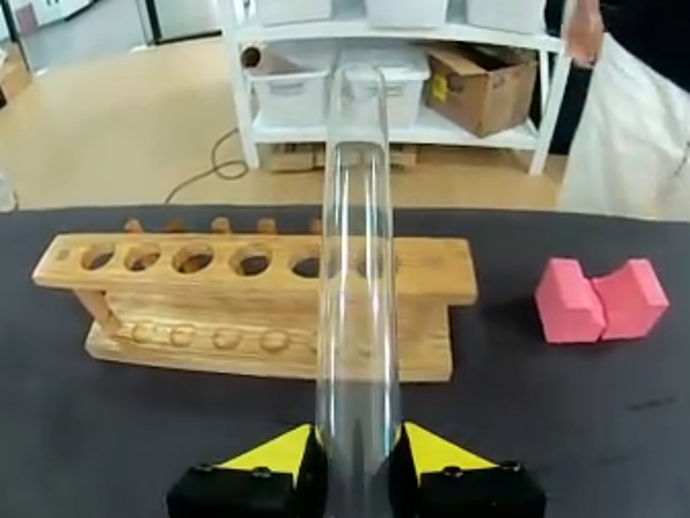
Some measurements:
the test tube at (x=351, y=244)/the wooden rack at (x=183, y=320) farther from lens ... wooden rack
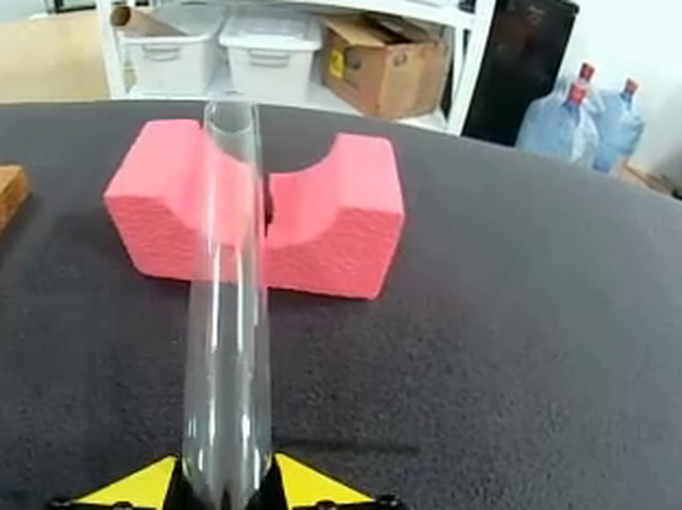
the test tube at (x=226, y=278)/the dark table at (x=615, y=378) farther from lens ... dark table
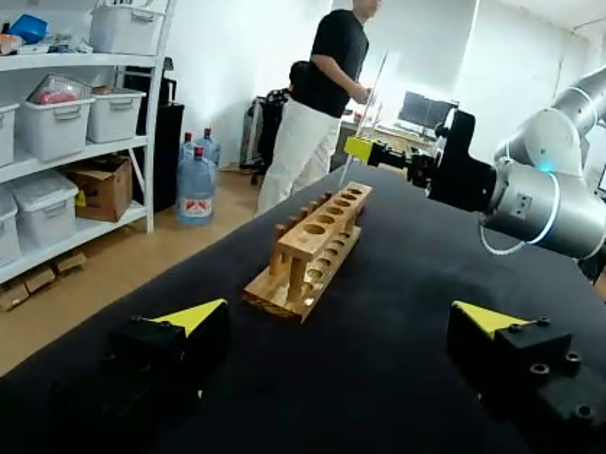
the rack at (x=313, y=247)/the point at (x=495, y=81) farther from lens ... point at (x=495, y=81)
